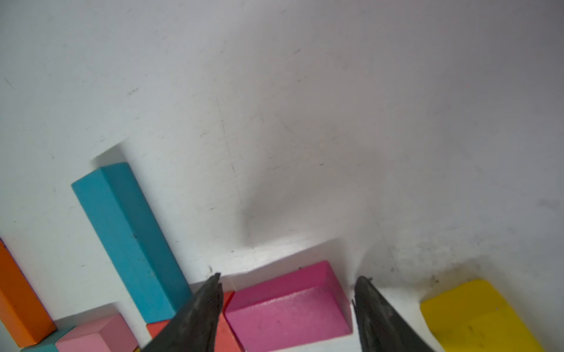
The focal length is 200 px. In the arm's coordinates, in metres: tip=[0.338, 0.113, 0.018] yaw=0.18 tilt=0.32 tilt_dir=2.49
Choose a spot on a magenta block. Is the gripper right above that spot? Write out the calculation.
Magenta block: pixel (286, 311)
Spot straight below the gripper: (282, 287)
Gap right in the picture ≈ 0.002 m
Gap up in the picture ≈ -0.010 m
Picture right, in the arm's axes = (cos(yaw), sin(yaw)) = (cos(0.18), sin(0.18)) = (0.984, 0.179)
Picture up, in the arm's axes = (-sin(yaw), cos(yaw)) = (-0.179, 0.984)
Move = gap right × picture right + gap up × picture up = 0.002 × (0.984, 0.179) + (-0.010) × (-0.179, 0.984) = (0.004, -0.009) m
Target = tip + move = (0.338, 0.113) + (0.004, -0.009) = (0.342, 0.104) m
Distance to move = √(0.004² + (-0.009)²) = 0.010 m
Lined up (within 0.02 m)? 0.010 < 0.02, so yes
